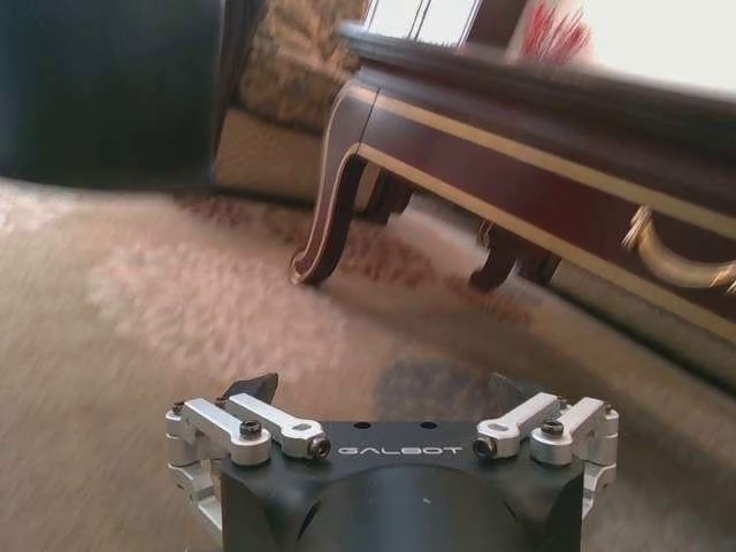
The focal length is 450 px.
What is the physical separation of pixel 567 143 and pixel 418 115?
25.4cm

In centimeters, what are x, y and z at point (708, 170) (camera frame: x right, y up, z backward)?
(34.8, 10.9, -44.6)

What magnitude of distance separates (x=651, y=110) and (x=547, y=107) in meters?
0.122

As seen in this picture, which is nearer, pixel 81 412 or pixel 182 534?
pixel 182 534

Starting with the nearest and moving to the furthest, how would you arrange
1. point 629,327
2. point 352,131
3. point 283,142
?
point 352,131 < point 283,142 < point 629,327

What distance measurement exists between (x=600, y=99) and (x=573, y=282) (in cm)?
128.3

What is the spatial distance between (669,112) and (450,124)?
0.959 feet

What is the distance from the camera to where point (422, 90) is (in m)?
0.710

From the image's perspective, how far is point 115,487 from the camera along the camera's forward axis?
42.4 cm

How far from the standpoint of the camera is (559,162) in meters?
0.556

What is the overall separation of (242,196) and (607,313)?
4.260 ft

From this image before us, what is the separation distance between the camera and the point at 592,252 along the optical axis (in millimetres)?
536

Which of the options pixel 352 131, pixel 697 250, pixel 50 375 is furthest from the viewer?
pixel 352 131

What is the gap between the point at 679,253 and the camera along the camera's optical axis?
1.530ft

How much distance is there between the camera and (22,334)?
56.4 cm

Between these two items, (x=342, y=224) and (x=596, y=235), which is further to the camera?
(x=342, y=224)

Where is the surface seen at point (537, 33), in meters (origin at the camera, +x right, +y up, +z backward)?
(0.938, 1.311, -2.371)

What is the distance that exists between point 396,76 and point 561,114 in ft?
1.019

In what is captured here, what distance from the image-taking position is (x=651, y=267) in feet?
1.599

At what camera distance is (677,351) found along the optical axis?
144.5 centimetres

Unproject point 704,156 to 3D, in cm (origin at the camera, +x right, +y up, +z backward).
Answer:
(34.4, 12.3, -44.6)

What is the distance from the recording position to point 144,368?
58.4 cm

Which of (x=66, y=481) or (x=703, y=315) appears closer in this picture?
(x=66, y=481)
